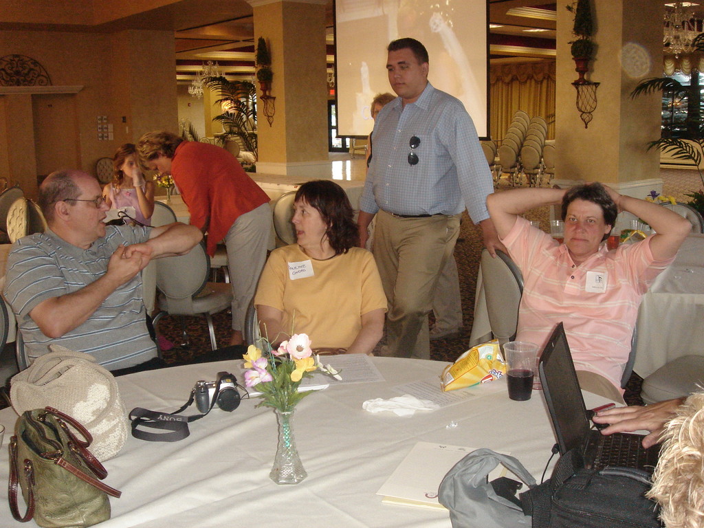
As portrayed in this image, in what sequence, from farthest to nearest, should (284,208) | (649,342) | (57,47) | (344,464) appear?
(57,47), (284,208), (649,342), (344,464)

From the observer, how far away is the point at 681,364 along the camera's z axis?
2.69 meters

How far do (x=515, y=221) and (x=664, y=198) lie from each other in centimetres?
223

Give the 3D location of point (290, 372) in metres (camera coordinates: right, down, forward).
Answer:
(-0.13, 0.22, 1.40)

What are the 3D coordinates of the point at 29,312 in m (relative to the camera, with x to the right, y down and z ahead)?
(-1.05, 0.16, 2.22)

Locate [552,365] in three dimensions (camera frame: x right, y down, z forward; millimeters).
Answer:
(419, 212, 1419)

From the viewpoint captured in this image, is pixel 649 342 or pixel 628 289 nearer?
pixel 628 289

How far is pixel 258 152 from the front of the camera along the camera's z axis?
359 inches

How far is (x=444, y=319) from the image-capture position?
15.2ft

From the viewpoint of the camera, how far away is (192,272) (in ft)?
12.7

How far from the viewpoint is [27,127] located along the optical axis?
13.1 m

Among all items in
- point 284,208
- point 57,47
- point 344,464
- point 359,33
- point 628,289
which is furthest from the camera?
point 57,47

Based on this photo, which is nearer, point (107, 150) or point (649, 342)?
point (649, 342)

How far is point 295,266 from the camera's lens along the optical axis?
8.29 feet

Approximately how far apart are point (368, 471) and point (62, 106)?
1364 centimetres

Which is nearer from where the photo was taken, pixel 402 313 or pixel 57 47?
pixel 402 313

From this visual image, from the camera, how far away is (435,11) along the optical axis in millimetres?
6672

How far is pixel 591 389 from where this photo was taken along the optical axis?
2201 millimetres

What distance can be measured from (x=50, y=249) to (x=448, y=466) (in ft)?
5.29

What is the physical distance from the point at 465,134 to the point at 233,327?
194 cm

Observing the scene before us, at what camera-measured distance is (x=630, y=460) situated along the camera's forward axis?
1.45 metres

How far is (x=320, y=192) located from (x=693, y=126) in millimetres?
5141

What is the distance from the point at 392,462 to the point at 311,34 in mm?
7797
